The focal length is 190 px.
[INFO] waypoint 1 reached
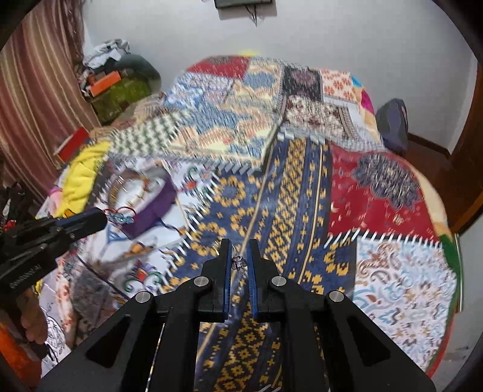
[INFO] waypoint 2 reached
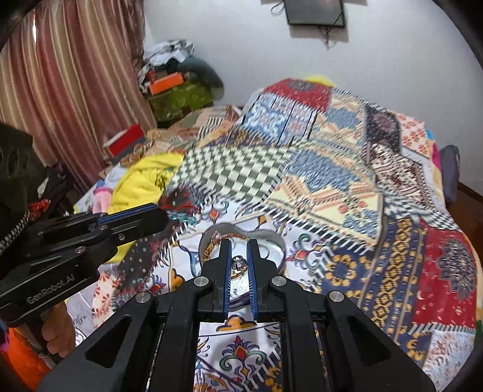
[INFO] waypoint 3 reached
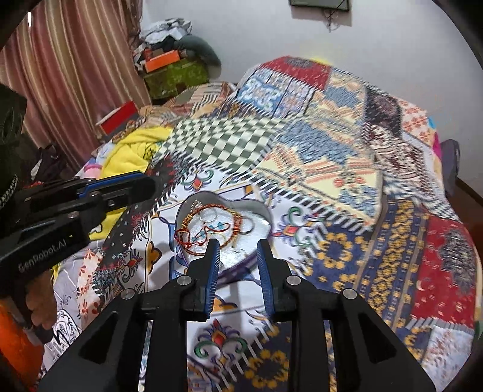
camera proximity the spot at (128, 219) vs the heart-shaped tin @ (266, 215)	The heart-shaped tin @ (266, 215).
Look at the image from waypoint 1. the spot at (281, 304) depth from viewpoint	6.8cm.
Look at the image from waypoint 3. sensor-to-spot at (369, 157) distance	26.9cm.
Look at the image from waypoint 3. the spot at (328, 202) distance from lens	19.4cm.
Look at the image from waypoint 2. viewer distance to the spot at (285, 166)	29.3cm.
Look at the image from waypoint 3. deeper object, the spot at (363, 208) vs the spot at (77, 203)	The spot at (363, 208).
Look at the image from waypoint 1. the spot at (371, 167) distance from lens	20.2cm.
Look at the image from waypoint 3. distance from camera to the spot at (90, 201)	8.4cm.
